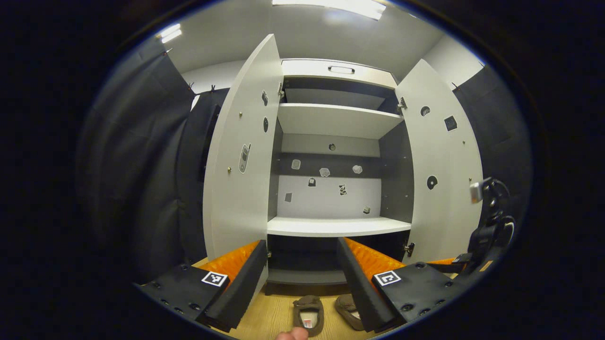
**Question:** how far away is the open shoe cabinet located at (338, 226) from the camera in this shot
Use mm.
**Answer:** 476 mm

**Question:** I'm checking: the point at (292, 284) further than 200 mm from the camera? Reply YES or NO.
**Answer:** YES

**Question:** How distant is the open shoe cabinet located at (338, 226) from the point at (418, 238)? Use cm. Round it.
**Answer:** 28 cm

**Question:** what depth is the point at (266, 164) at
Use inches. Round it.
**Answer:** 16 in

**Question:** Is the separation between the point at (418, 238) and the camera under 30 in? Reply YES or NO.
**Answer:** YES

